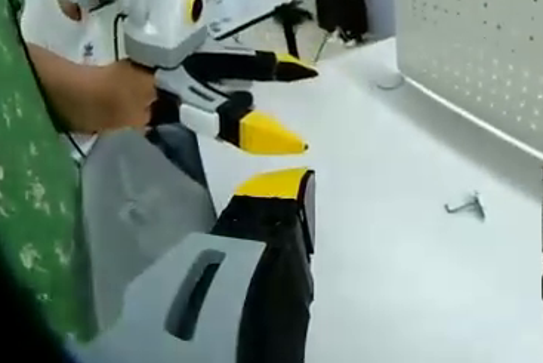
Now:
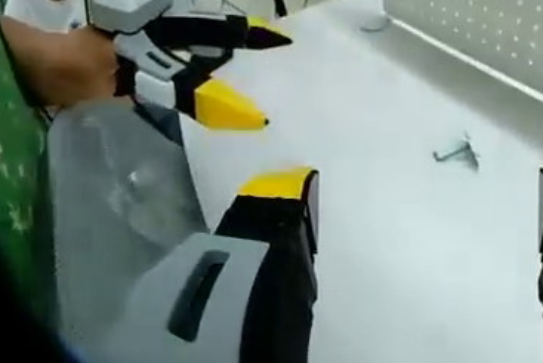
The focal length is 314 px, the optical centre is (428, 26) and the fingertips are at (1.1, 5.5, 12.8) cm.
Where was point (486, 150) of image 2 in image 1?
[493, 203]
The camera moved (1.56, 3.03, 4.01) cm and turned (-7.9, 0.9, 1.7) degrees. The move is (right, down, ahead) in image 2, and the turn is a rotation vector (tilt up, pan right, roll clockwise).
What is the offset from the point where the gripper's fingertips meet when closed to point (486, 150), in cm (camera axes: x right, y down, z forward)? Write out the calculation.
Same point in image 1: (493, 203)
Lens distortion: too large to triangulate
Depth by eye: about 32.7 cm
Right of the camera: about 6.5 cm
Down from the camera: about 13.8 cm
From the fingertips = (right, down, depth) - fingertips = (6.5, 13.8, 32.7) - (1.1, 5.5, 12.8) = (5.4, 8.3, 19.9) cm
Is that point where the fingertips would close? no
